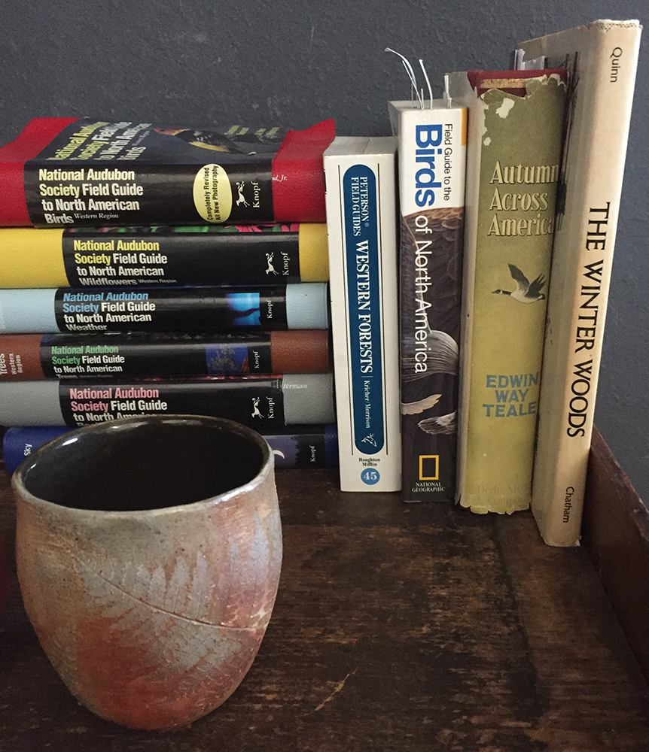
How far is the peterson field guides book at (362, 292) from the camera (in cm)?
52.8
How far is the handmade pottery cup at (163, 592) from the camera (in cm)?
30.7
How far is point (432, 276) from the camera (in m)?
0.50
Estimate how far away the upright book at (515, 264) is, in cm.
48.1
